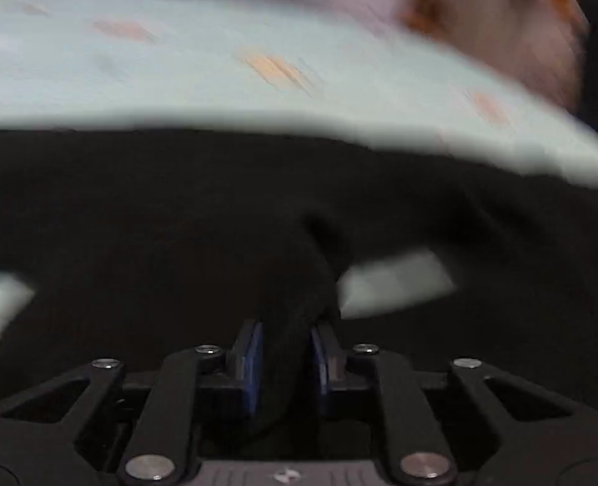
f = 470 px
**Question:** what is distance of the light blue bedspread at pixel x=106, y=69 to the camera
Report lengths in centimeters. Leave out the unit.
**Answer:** 55.5

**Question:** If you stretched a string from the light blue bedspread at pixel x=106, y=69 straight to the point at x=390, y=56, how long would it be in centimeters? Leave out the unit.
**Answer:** 75.6

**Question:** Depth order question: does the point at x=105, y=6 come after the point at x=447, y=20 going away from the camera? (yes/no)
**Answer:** no

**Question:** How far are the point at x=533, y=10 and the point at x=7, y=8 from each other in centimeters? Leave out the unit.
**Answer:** 273.3

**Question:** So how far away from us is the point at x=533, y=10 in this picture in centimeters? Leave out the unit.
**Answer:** 232.4

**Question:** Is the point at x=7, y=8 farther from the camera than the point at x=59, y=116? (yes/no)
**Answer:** yes

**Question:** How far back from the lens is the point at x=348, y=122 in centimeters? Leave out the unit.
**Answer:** 56.9

